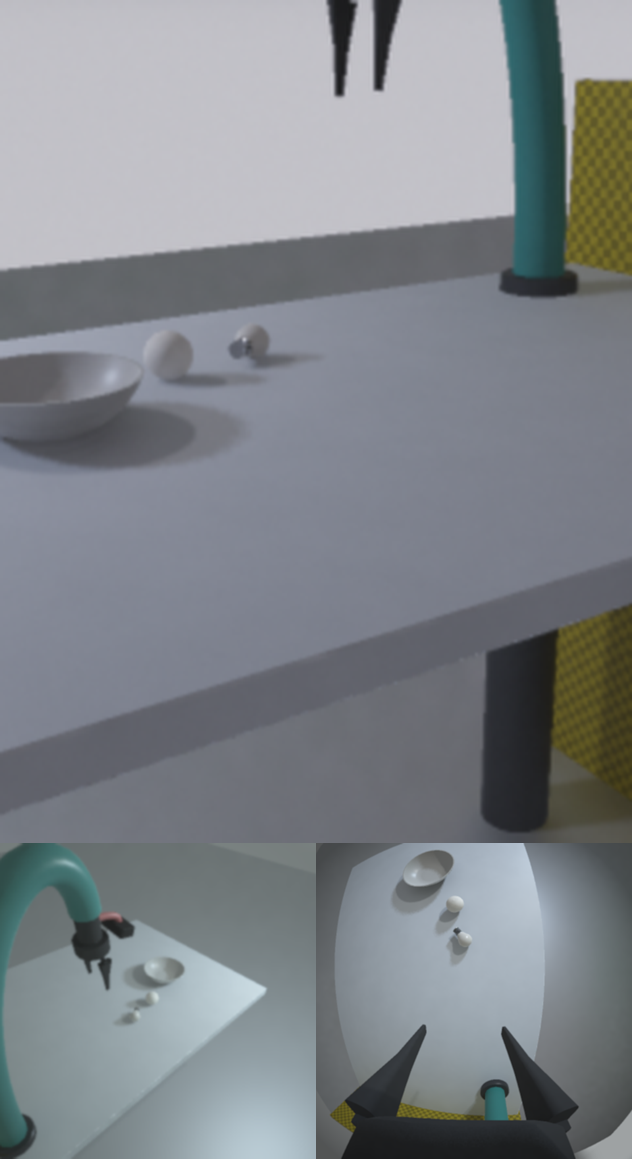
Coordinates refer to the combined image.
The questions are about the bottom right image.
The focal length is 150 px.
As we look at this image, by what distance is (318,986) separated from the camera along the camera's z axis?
115.3cm

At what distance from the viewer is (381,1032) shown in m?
0.386

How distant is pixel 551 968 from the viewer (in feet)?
3.302

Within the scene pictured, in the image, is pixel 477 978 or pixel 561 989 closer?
pixel 477 978

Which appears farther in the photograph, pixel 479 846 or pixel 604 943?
pixel 604 943

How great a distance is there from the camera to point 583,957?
970 mm

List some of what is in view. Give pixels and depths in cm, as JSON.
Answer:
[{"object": "bowl", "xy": [428, 868], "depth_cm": 28.8}, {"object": "bulb", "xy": [462, 937], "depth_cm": 29.9}, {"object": "ball", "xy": [454, 903], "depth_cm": 27.6}]

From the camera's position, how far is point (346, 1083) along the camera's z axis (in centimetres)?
141.8

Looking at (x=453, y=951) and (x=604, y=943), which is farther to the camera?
(x=604, y=943)

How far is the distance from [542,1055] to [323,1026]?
279.4 centimetres

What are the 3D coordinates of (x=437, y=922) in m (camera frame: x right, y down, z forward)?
(-0.090, -0.201, 0.324)

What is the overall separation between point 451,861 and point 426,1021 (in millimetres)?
454

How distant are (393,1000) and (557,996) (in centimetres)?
113.0

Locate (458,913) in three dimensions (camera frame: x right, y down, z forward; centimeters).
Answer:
(-3.5, -21.9, 31.8)

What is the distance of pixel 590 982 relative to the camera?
3.280 ft

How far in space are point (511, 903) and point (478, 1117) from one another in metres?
0.687

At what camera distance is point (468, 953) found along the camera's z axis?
13.17 inches

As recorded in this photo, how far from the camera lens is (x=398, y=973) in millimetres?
351
